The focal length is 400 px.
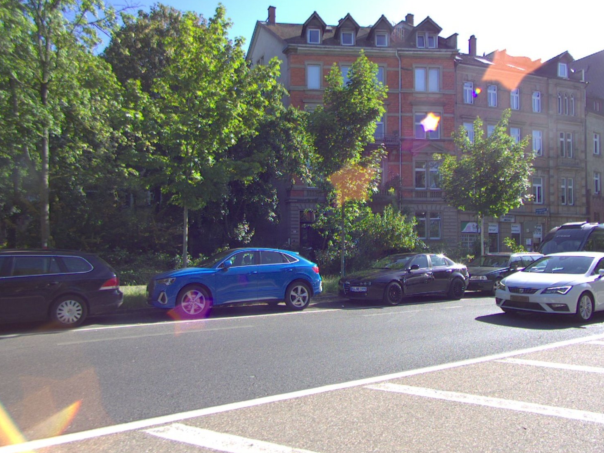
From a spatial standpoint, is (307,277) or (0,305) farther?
(307,277)

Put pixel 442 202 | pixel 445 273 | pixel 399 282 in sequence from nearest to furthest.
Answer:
pixel 399 282 → pixel 445 273 → pixel 442 202

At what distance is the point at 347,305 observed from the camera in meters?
9.76

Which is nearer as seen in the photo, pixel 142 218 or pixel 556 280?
pixel 556 280

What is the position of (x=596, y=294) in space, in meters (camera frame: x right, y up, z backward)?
(6.48, -1.43, -9.05)

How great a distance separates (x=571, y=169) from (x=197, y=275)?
3797 centimetres

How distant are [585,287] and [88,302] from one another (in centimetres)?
1042

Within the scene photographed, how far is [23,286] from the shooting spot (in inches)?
288

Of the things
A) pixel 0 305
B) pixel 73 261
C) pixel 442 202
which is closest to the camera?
pixel 0 305

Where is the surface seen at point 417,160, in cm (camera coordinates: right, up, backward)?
(949, 521, -3364)

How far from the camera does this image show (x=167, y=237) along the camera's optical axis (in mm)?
17818

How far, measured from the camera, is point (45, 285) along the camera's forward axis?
24.6 ft

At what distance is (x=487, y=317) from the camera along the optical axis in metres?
8.04

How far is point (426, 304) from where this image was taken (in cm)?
986

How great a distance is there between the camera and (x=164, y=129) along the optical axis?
10.7m

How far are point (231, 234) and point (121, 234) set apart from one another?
4.95 m

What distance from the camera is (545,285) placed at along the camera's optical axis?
8.95 metres

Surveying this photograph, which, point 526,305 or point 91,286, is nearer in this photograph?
point 91,286

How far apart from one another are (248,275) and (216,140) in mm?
4610

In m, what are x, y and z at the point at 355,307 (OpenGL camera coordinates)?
(1.24, -1.81, -9.36)

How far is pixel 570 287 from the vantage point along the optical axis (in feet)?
28.7

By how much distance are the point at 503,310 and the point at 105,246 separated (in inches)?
543

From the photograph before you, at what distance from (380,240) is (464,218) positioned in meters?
15.0
